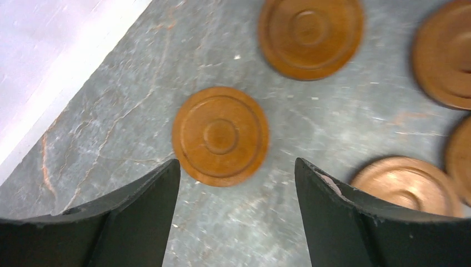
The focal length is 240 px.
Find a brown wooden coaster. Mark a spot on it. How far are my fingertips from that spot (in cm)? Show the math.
Where the fingertips would meet: at (236, 164), depth ~ 14.9 cm
Brown wooden coaster: at (220, 133), depth ~ 26.7 cm
Ahead = object depth - fingertip depth = 26.7 - 14.9 = 11.8 cm
Right of the fingertips ~ -1.9 cm
Down from the fingertips ~ -1.9 cm
Straight-line distance = sqrt(ahead**2 + right**2 + down**2) = sqrt(11.8**2 + (-1.9)**2 + (-1.9)**2) = 12.1 cm
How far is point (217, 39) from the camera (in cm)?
27.2
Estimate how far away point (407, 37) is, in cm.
24.5
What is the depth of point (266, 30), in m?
0.256
